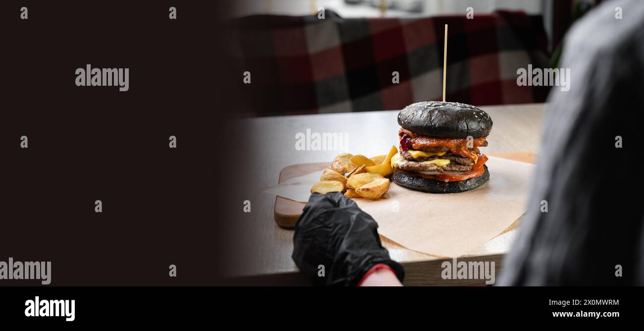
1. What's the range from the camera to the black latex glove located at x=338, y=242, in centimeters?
73.3cm
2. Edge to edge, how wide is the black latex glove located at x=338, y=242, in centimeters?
8.4cm
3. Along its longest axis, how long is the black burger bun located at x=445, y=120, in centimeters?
11.3cm
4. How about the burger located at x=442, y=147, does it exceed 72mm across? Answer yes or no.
Yes
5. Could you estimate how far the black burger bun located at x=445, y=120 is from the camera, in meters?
0.896m
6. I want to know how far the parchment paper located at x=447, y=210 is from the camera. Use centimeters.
86.4cm
